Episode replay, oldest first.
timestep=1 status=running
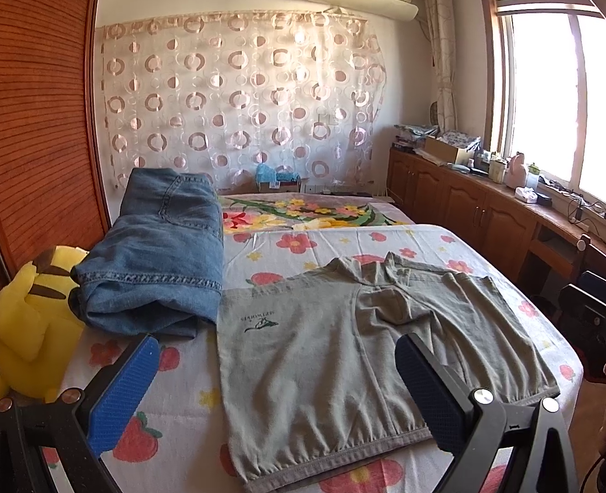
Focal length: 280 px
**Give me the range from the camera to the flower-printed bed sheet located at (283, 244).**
~463 millimetres

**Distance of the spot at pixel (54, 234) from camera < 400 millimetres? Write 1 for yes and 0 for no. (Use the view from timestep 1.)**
0

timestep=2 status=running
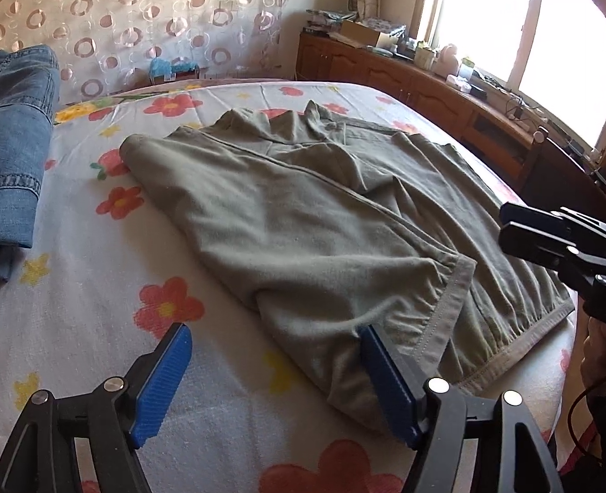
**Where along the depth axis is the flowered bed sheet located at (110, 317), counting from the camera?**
~106 millimetres

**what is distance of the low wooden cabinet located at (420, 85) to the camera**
~1173 millimetres

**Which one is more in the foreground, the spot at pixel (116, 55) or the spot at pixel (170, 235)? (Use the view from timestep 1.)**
the spot at pixel (170, 235)

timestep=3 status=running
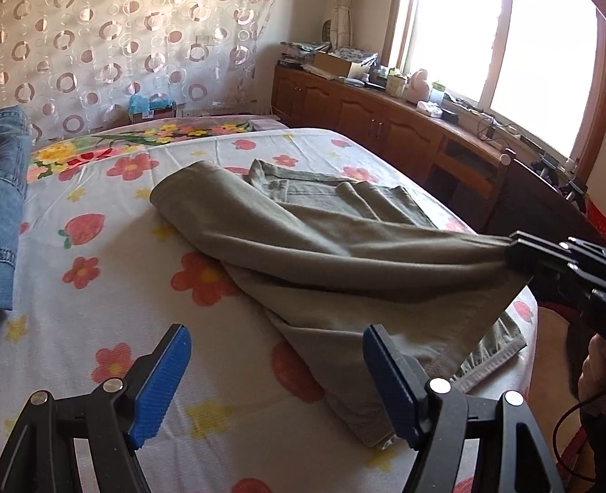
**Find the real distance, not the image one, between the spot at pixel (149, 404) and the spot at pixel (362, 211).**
~266 millimetres

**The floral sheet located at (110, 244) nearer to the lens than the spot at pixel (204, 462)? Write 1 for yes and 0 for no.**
0

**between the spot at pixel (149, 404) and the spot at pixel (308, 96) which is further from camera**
the spot at pixel (308, 96)

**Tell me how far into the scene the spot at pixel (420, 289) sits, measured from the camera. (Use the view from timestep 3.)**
~187 millimetres

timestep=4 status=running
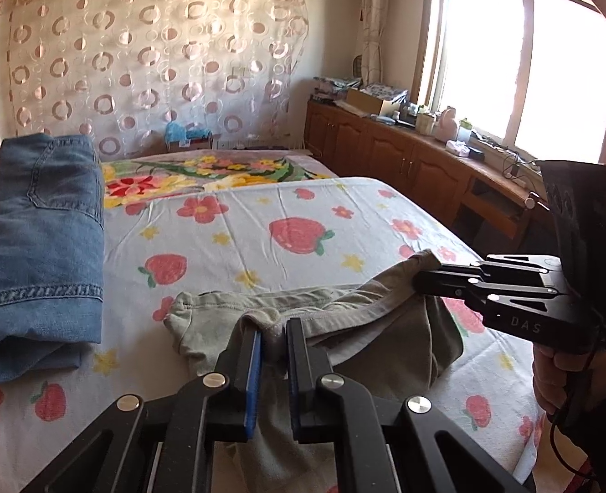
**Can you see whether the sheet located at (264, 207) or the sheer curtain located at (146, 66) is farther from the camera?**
the sheer curtain

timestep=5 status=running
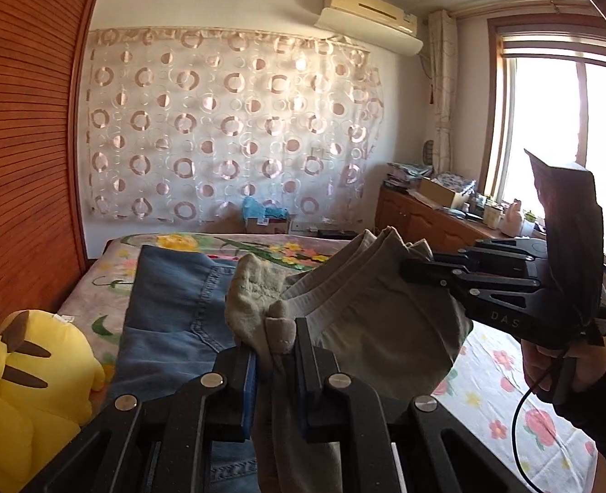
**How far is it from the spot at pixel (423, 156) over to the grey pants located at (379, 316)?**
~2366 millimetres

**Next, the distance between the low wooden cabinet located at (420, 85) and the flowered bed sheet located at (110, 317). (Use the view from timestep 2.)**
~1531 millimetres

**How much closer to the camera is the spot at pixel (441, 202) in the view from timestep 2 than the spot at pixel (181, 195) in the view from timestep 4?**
147 millimetres

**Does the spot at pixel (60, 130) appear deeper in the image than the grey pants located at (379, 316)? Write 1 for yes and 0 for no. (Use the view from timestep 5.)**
1

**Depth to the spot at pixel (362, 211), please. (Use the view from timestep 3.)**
~292 millimetres

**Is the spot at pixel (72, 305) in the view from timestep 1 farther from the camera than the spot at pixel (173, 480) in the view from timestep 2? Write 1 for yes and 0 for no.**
1

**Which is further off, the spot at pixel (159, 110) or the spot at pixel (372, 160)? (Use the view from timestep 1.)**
the spot at pixel (372, 160)

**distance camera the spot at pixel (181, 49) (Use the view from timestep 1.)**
~1470 millimetres

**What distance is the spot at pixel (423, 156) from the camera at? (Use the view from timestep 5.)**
~2144 millimetres

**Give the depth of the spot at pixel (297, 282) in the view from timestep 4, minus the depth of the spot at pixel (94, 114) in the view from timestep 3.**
-1038 millimetres

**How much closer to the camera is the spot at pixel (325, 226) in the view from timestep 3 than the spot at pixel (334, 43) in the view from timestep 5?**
1406 millimetres

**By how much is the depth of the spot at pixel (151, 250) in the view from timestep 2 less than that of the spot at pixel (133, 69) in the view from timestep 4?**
1151 millimetres

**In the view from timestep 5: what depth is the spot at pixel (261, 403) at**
~94 millimetres

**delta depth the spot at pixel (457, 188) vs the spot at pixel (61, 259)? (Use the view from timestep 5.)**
~1030 millimetres

